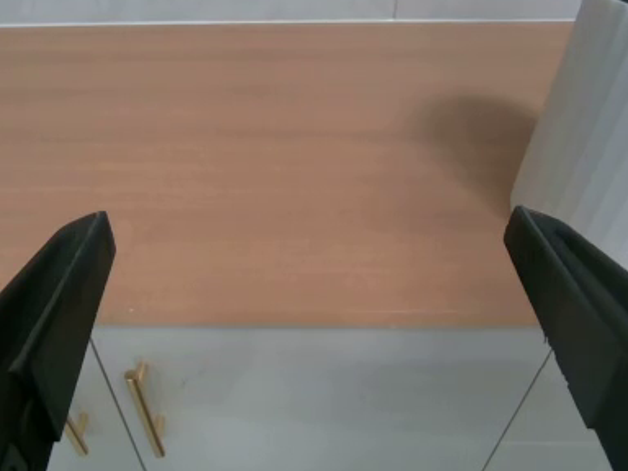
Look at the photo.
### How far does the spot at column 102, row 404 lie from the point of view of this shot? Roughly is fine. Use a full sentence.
Seen from the camera, the spot at column 102, row 404 lies at a depth of 51 centimetres.

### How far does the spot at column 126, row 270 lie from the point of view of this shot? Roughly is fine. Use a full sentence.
Seen from the camera, the spot at column 126, row 270 lies at a depth of 43 centimetres.

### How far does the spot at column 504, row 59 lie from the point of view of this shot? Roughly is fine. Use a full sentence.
Seen from the camera, the spot at column 504, row 59 lies at a depth of 79 centimetres.

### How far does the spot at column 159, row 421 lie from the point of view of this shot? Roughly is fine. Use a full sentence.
Seen from the camera, the spot at column 159, row 421 lies at a depth of 54 centimetres.

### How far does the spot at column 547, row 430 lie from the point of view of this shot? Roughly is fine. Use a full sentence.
Seen from the camera, the spot at column 547, row 430 lies at a depth of 58 centimetres.

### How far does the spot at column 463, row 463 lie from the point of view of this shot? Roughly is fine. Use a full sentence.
Seen from the camera, the spot at column 463, row 463 lies at a depth of 65 centimetres.

